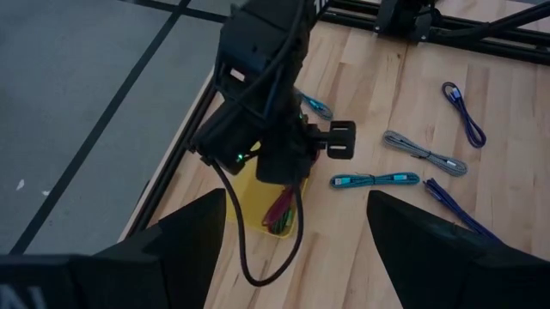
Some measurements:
Question: How far is the surface at x=320, y=166 beyond the surface at x=291, y=53 as seen from the camera? In centimeters, please.
Answer: 31.2 cm

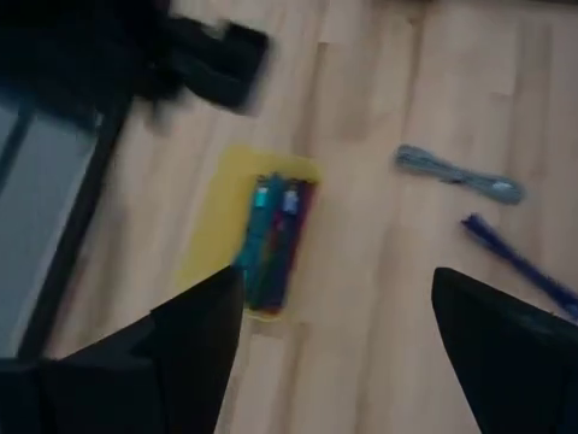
Question: How far is the surface at x=329, y=175 beyond the surface at x=158, y=336 as seen from the camera? In centimeters, please.
Answer: 44.7 cm

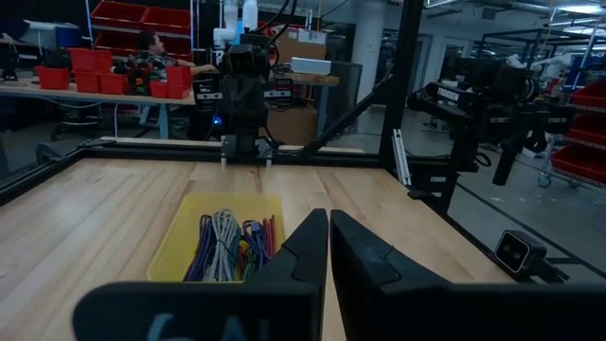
Question: How far is the surface at x=177, y=52 beyond the surface at x=69, y=200 as seen from the camera? In centimeters, please.
Answer: 328.6 cm

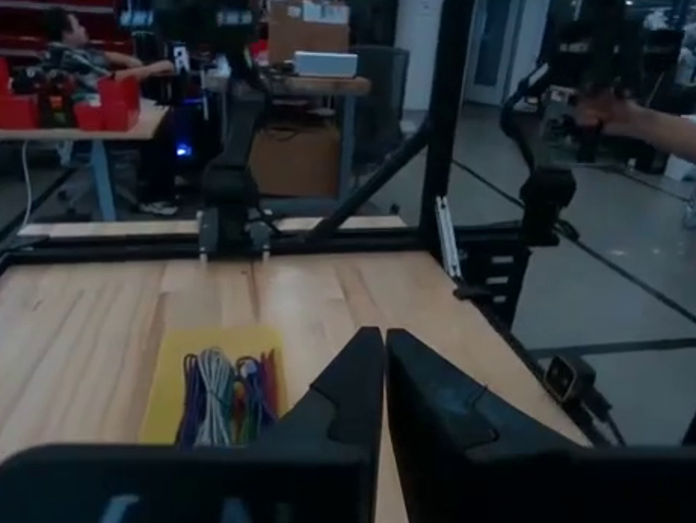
Question: How far is the surface at x=381, y=123 beyond the surface at x=15, y=316 as seen from the camera? In centimeters, please.
Answer: 239.7 cm

